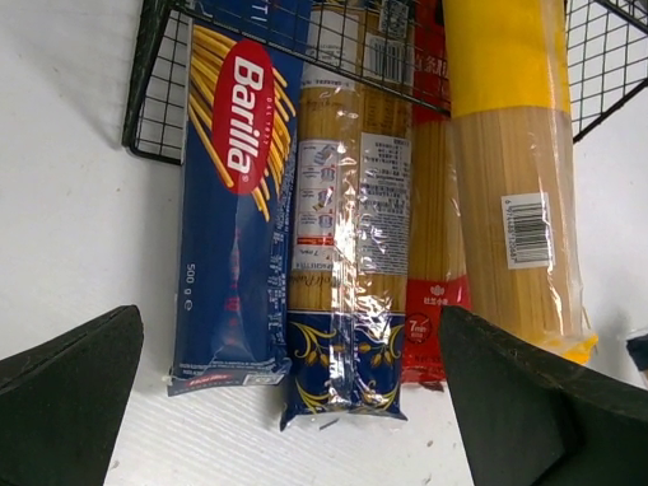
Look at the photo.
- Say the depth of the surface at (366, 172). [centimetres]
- About 30.9 cm.
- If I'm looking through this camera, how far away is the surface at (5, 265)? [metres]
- It's about 0.240 m away.
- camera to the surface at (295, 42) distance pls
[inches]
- Close to 10.9 in.
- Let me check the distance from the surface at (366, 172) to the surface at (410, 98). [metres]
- Estimated: 0.060 m.
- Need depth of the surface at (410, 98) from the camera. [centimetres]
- Close to 26.2 cm.
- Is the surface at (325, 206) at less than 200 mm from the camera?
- nope
